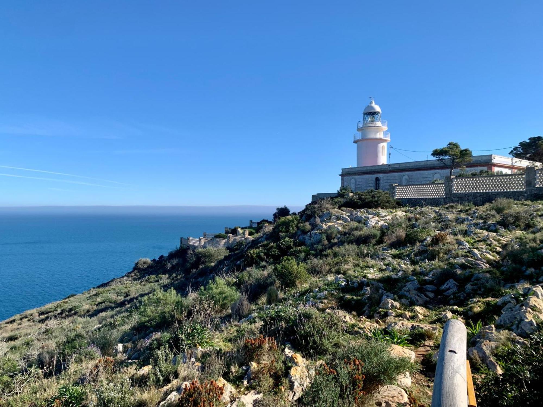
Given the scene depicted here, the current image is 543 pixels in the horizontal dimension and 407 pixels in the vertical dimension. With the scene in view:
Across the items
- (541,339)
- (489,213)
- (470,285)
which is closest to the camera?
(541,339)

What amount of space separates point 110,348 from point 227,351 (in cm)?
389

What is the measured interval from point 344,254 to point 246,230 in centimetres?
1864

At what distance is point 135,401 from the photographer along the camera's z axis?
3.94m

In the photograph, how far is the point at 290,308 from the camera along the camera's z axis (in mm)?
6273

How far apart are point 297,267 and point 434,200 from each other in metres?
12.1

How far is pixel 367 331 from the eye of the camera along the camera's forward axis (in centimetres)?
545

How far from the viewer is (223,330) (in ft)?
21.7

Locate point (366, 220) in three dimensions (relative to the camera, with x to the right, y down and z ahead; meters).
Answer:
(4.71, 0.82, 15.33)

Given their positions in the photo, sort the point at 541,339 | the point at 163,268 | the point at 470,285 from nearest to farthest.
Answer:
1. the point at 541,339
2. the point at 470,285
3. the point at 163,268

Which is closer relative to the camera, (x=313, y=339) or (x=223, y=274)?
(x=313, y=339)

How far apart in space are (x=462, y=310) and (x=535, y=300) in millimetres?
1293

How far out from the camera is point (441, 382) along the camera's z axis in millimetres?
2240

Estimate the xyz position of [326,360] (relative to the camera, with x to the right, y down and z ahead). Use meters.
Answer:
(0.79, 2.24, 4.43)

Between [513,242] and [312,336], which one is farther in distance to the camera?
[513,242]

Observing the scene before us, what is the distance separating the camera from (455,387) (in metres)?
2.16

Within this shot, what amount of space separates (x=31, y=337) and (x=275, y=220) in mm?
21977

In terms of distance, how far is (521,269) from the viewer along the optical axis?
6.98 metres

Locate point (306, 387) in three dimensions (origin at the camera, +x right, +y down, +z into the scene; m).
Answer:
(0.43, 2.28, 3.86)

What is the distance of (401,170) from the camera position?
29.9 meters

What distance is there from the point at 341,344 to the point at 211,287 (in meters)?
5.15

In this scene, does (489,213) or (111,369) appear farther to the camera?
(489,213)

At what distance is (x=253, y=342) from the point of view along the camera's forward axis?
4781 mm
